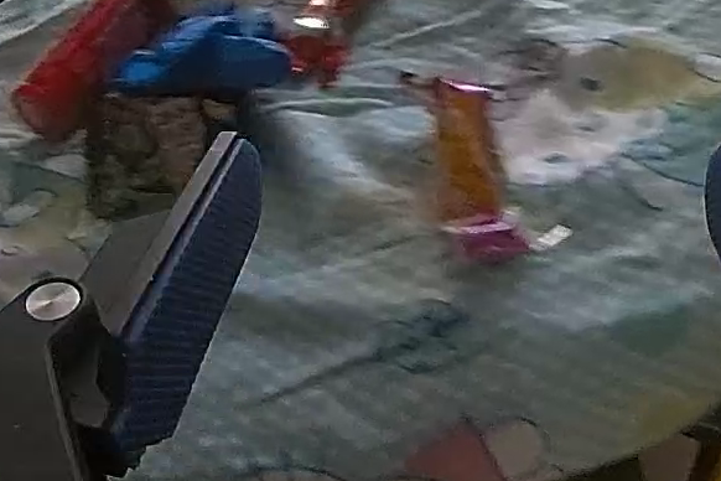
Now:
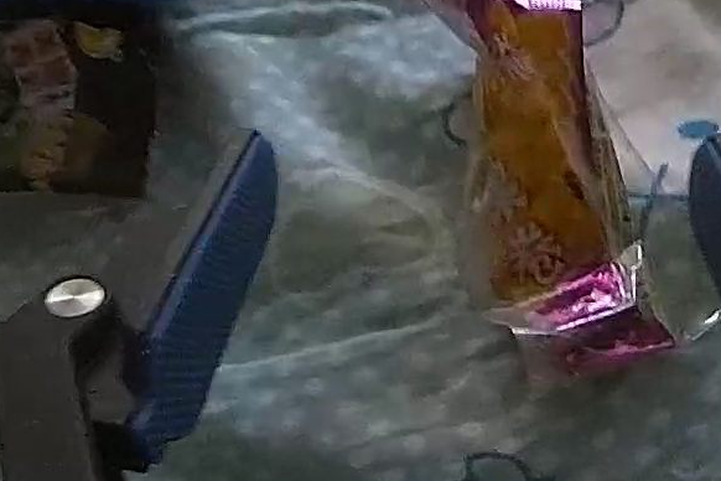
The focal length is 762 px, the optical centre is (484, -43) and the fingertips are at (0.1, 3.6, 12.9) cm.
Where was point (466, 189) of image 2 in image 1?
[428, 184]
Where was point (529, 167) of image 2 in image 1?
[456, 161]
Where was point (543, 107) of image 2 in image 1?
[466, 133]
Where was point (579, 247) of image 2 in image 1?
[481, 201]
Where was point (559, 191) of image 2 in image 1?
[471, 173]
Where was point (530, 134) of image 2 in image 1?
[458, 145]
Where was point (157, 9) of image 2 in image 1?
[253, 96]
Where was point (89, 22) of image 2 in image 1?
[214, 99]
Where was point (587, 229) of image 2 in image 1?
[486, 193]
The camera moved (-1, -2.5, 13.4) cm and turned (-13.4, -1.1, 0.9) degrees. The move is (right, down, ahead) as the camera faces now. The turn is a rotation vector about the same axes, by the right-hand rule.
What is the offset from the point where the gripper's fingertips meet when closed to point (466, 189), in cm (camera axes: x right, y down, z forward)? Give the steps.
Same point in image 1: (428, 184)
Lens distortion: small
Corrected for the turn = (428, 184) rotated by (13.4, 1.1, -0.9) degrees = (447, 0)
Parallax in y = 0 - 189 = -189 px
Pixels from centre = 0 - (-43) = 43 px
Depth = (focal length · move down - pixels from centre · move ahead) / parallax = (762 · (-2.5) - 43 · 13.4) / (-189) = (-1905 - 576.2) / (-189) = -2481.2 / (-189) = 13.1 cm
Right of the camera = (x - centre x) · depth / focal length = (466 - 484) · 13.1 / 762 = -0.3 cm
Down from the camera = (y - centre y) · depth / focal length = (189 - (-43)) · 13.1 / 762 = 4.0 cm
From the fingertips = (right, down, depth) - fingertips = (-0.3, 4.0, 13.1) - (0.1, 3.6, 12.9) = (-0.4, 0.4, 0.2) cm
Between the fingers? yes
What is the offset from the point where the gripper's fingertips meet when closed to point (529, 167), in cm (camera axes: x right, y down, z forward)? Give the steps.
Same point in image 1: (456, 161)
Lens distortion: small
Corrected for the turn = (456, 161) rotated by (13.4, 1.1, -0.9) degrees = (473, -22)
Parallax in y = -22 - 167 = -189 px
Pixels from centre = -22 - (-43) = 21 px
Depth = (focal length · move down - pixels from centre · move ahead) / parallax = (762 · (-2.5) - 21 · 13.4) / (-189) = (-1905 - 281.4) / (-189) = -2186.4 / (-189) = 11.6 cm
Right of the camera = (x - centre x) · depth / focal length = (529 - 484) · 11.6 / 762 = 0.7 cm
Down from the camera = (y - centre y) · depth / focal length = (167 - (-43)) · 11.6 / 762 = 3.2 cm
From the fingertips = (right, down, depth) - fingertips = (0.7, 3.2, 11.6) - (0.1, 3.6, 12.9) = (0.6, -0.4, -1.3) cm
Between the fingers? yes
